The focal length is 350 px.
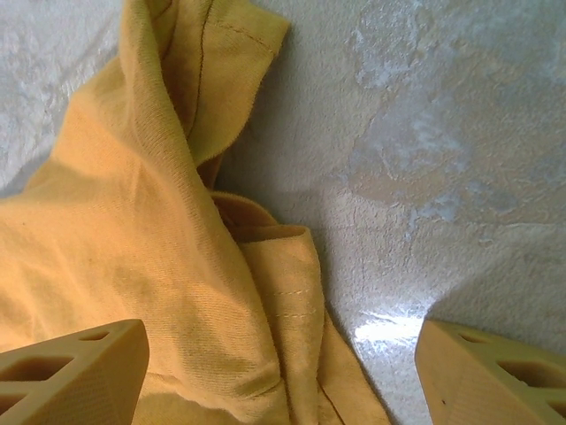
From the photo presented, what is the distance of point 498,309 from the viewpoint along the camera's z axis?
3.16 inches

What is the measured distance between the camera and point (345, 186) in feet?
0.29

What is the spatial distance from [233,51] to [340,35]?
2.6 cm

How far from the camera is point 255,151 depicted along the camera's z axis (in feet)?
0.33

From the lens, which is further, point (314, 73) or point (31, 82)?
point (31, 82)

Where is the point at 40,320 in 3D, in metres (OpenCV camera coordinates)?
(-0.124, 0.056, 0.178)

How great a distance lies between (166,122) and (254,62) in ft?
0.09

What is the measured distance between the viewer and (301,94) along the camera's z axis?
87 mm

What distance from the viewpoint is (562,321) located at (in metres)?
0.07

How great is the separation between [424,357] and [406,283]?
0.02 meters

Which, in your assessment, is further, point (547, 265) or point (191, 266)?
point (191, 266)

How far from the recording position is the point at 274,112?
0.304 feet

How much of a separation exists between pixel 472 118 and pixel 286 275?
0.06 meters

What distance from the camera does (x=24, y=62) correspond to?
0.460ft

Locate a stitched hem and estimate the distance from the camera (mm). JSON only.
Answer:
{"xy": [283, 283], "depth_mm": 95}

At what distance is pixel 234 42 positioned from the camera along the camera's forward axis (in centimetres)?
8.5

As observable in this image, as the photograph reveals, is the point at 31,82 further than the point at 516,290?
Yes

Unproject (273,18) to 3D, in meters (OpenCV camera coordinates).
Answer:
(-0.002, -0.046, 0.082)
